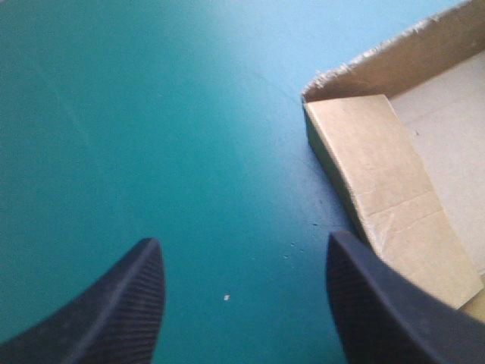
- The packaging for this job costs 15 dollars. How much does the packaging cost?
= The packaging costs 15 dollars.
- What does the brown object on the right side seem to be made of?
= Cardboard
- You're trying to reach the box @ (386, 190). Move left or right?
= right
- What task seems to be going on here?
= The gripper seems to be moving near an open box, perhaps to handle it.
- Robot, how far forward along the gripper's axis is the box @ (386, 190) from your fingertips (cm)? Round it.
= 15
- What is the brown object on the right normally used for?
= Holding or storing things
